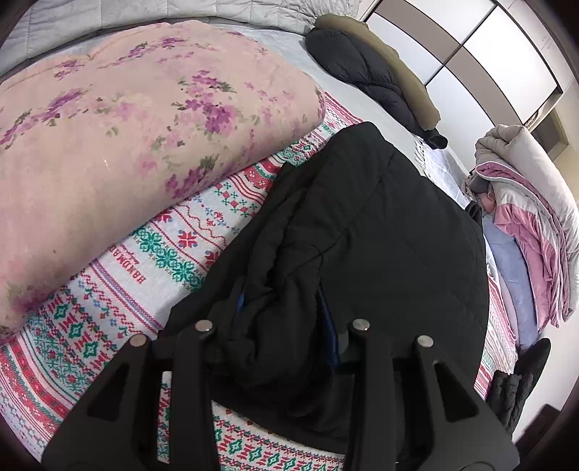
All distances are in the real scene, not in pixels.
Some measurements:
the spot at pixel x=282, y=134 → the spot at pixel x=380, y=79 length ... 0.519 m
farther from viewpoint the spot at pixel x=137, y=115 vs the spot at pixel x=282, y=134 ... The spot at pixel x=282, y=134
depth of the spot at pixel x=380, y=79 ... 0.476 m
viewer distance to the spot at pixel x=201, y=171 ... 0.140 m
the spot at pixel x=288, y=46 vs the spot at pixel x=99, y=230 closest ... The spot at pixel x=99, y=230
